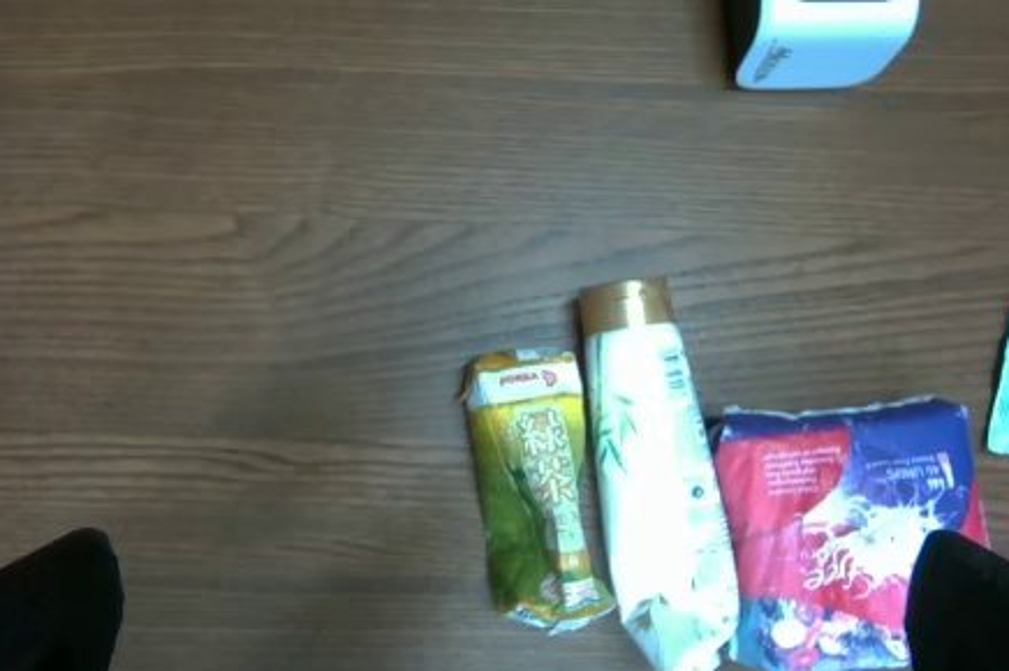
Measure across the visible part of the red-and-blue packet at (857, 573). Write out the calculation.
Actual size ≈ 12.3 cm
Edges: (843, 410), (866, 670)
Size in pixels = √((866 − 843)² + (670 − 410)²) = 261 px
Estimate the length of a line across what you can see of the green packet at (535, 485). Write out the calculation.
Actual size ≈ 13.5 cm
Edges: (516, 353), (557, 632)
Size in pixels = √((557 − 516)² + (632 − 353)²) = 282 px
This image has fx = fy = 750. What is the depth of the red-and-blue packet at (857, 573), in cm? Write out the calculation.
Depth = focal length × actual size / size in pixels = 750 × 12.3 / 261 = 35.3 cm
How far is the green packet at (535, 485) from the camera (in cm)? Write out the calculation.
Depth = focal length × actual size / size in pixels = 750 × 13.5 / 282 = 35.9 cm
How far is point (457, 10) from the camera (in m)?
0.449
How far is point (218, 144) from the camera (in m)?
0.425
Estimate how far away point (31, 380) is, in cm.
39.8
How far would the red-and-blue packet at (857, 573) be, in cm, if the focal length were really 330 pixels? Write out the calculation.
Depth = focal length × actual size / size in pixels = 330 × 12.3 / 261 = 15.6 cm
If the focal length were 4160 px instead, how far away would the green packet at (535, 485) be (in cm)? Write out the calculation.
Depth = focal length × actual size / size in pixels = 4160 × 13.5 / 282 = 199.1 cm
